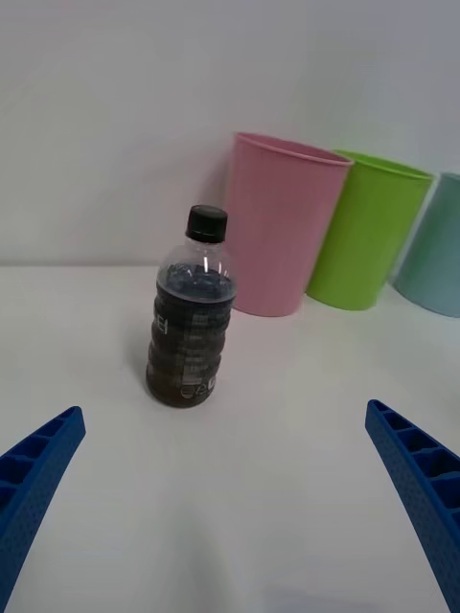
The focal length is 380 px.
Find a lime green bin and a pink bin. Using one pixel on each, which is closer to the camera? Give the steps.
Lime green bin: pixel (370, 232), depth: about 55.0 cm
Pink bin: pixel (282, 226), depth: about 47.2 cm
Comparison: 47.2 < 55.0
Closer: pink bin
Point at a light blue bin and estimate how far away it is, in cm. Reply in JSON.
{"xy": [431, 249], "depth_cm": 65.6}
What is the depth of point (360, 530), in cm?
27.9
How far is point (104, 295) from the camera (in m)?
0.51
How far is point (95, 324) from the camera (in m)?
0.45
